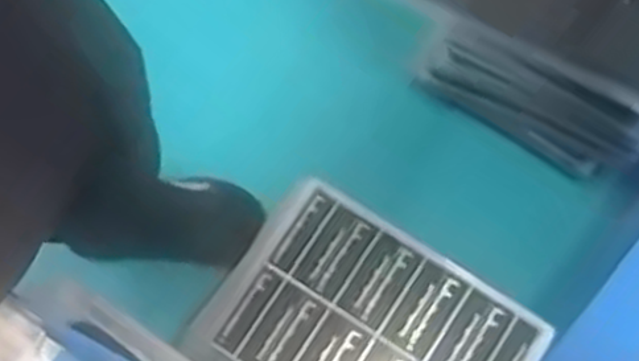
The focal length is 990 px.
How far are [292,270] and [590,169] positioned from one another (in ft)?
1.684

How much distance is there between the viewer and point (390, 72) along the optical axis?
123.8cm

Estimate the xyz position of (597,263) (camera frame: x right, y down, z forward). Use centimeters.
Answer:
(31.5, 9.6, 118.4)

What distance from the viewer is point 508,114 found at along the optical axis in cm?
129.7

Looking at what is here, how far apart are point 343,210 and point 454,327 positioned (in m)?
0.152

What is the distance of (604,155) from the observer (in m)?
1.272

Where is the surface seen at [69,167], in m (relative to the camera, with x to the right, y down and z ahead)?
(-0.122, -0.007, 0.475)

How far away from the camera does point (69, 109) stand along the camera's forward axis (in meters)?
0.452

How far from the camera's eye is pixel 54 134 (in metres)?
0.448

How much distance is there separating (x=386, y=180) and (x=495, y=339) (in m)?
0.317

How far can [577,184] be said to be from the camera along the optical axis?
133.6 centimetres

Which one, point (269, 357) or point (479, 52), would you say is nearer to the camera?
point (269, 357)

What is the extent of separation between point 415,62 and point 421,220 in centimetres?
19.4

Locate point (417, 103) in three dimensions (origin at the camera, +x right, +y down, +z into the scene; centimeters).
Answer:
(11.9, -9.4, 126.0)

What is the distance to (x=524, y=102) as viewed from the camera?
1258 mm

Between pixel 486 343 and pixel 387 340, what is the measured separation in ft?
0.303

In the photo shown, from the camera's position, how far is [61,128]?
0.451 metres

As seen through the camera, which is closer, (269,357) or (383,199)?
(269,357)

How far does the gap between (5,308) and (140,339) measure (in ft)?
0.286

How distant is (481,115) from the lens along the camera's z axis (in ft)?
4.347
